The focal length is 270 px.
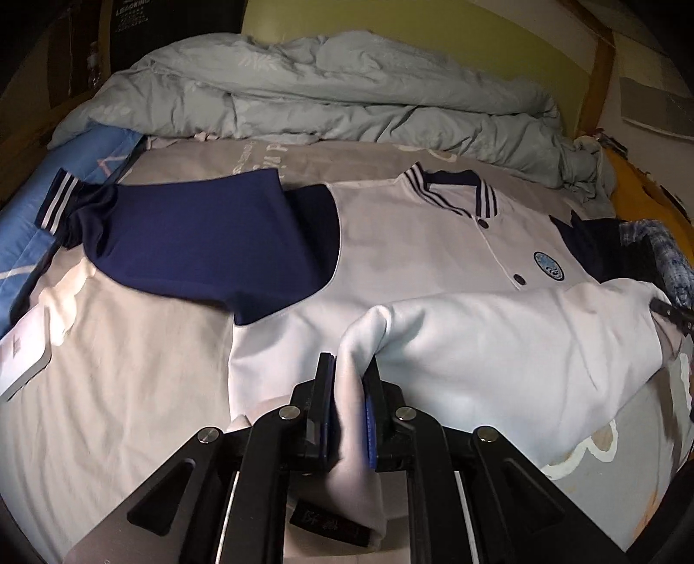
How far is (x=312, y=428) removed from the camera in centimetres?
7.5

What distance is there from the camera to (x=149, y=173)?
38.8cm

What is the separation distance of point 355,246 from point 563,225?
46.2 cm

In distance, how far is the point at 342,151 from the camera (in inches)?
18.42

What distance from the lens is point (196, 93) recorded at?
1.299 ft

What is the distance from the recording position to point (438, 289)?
0.27 metres

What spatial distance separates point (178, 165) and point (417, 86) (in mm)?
509

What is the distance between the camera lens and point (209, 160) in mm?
411

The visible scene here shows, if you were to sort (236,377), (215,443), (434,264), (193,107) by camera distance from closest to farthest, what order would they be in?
(215,443), (236,377), (434,264), (193,107)

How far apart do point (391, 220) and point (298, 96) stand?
0.34 m

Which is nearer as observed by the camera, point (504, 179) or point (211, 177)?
point (211, 177)

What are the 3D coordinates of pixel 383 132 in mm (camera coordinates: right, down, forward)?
(77, -336, 486)

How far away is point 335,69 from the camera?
16.38 inches

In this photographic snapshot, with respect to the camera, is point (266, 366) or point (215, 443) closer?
point (215, 443)

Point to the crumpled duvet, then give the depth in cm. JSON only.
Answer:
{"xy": [347, 87], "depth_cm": 40.9}

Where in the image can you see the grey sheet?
(109,391)

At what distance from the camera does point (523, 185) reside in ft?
1.65

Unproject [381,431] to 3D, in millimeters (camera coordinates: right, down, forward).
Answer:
(11, 42, 73)

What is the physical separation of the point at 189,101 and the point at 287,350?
60.2 centimetres
